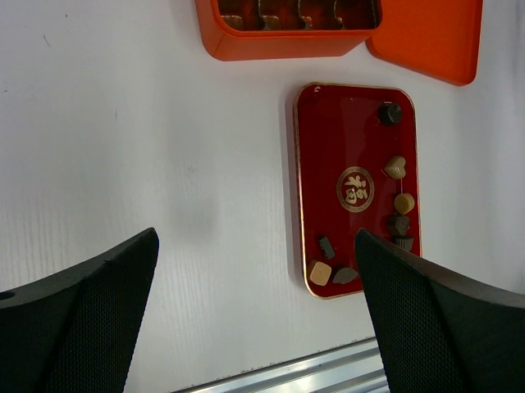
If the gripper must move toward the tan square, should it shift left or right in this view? right
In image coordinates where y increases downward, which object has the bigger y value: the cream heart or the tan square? the tan square
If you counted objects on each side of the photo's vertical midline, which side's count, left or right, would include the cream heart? right
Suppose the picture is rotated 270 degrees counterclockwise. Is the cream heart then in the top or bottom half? bottom
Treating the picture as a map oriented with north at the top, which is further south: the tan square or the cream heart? the tan square
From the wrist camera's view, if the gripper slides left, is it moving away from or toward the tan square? away from
